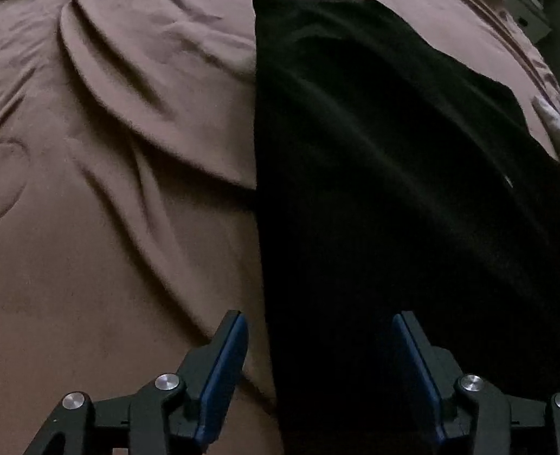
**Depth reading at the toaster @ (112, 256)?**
I can't see the toaster here.

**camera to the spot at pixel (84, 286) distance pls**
Depth: 5.8 inches.

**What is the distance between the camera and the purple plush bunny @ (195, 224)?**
I don't see a purple plush bunny.

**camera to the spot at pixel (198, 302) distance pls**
Its depth is about 6.4 inches.

